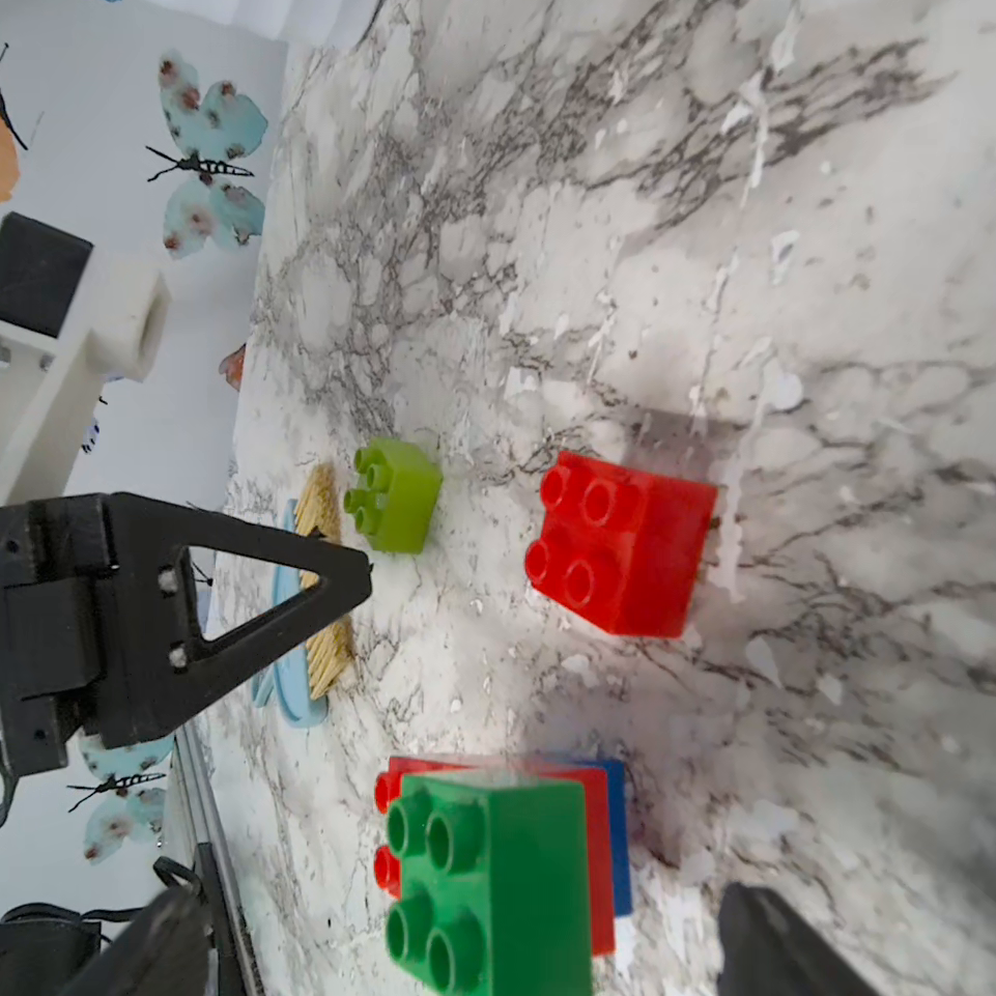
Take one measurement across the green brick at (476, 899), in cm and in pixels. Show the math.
Physical size: about 3.3 cm
Opposite edges: (398, 902), (587, 897)
Size in pixels = sqrt((587 - 398)^2 + (902 - 897)^2) = 189 px
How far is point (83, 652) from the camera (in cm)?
17.0
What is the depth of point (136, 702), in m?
0.180
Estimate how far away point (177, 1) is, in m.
0.351
